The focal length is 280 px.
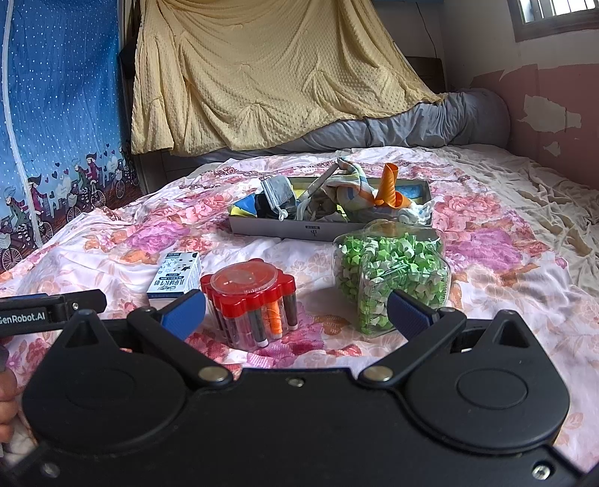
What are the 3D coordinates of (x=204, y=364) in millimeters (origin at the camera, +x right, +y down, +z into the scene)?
(-23, 27, 59)

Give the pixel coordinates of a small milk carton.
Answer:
(176, 275)

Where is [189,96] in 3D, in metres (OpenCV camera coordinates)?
(-0.621, -0.832, 1.288)

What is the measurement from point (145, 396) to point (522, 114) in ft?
4.70

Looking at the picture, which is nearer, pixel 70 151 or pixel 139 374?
pixel 139 374

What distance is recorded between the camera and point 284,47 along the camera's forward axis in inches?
52.42

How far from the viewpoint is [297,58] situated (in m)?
1.35

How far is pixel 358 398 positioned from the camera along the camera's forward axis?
1.96 inches

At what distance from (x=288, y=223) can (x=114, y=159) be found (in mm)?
1287

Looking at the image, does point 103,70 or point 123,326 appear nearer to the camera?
point 123,326

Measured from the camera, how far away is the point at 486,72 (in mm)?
1018

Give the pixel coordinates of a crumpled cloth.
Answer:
(348, 187)

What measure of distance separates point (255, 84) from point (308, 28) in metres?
0.51

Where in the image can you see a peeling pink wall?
(554,112)

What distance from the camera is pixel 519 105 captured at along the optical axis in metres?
0.85

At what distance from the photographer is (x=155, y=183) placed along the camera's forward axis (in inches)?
56.46

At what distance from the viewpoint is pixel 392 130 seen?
3.859 ft

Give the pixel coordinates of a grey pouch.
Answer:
(277, 192)

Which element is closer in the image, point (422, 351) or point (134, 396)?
point (134, 396)

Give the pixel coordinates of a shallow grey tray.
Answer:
[285, 227]

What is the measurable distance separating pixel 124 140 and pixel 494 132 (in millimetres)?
1939

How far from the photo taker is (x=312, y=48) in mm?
1338

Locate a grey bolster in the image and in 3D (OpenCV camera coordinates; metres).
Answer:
(412, 127), at (0.519, -0.570, 1.168)
